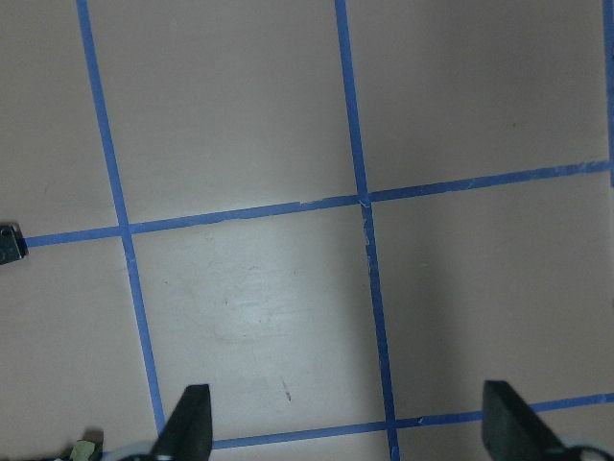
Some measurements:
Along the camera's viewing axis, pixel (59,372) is 18.3 in out.
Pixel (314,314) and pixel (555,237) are 9.9 in apart.
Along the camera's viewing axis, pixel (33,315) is 18.0 in out.
